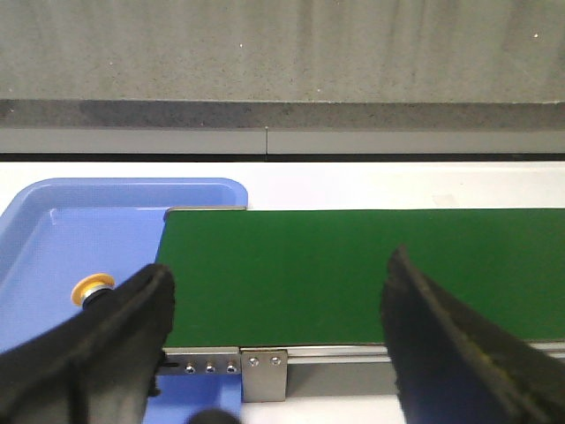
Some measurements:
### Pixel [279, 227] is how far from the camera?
approximately 40.6cm

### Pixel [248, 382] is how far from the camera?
approximately 33.0cm

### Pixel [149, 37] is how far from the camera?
approximately 72.7cm

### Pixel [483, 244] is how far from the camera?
approximately 39.3cm

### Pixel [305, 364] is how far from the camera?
approximately 33.8cm

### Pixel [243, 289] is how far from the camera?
approximately 34.9cm

